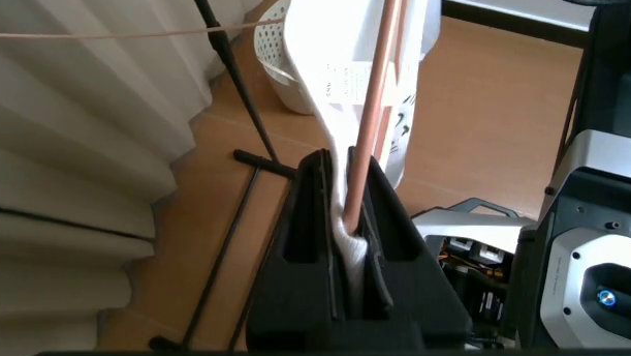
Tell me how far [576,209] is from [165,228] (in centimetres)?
132.7

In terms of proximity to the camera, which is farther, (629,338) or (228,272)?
(228,272)

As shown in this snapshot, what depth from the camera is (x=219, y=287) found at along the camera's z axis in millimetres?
1262

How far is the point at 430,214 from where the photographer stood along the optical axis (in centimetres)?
103.2

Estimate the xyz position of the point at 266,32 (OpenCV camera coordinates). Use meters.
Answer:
(-0.189, -0.567, 1.302)

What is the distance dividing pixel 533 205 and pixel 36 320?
1.649 metres

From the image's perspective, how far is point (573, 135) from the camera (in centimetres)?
41.6

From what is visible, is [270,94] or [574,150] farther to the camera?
[270,94]

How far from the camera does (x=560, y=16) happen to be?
1.387m

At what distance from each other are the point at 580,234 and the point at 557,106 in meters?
1.283

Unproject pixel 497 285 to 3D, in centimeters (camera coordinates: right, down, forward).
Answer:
(50.8, 29.9, 93.8)

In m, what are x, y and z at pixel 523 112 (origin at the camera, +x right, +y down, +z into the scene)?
(0.868, -0.275, 1.400)

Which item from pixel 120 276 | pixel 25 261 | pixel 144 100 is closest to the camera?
pixel 25 261

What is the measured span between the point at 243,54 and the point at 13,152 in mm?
1080

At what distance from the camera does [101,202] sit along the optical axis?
1006 millimetres

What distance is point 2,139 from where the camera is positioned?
2.250 feet

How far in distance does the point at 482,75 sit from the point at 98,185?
5.061 feet

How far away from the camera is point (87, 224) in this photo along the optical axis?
0.922m

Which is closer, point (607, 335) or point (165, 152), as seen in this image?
point (607, 335)

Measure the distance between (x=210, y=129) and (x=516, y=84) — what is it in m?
1.343

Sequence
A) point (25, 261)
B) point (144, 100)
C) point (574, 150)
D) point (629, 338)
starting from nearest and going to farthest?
point (629, 338) < point (574, 150) < point (25, 261) < point (144, 100)

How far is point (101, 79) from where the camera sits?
2.800 feet

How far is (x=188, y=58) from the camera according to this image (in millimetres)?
1160
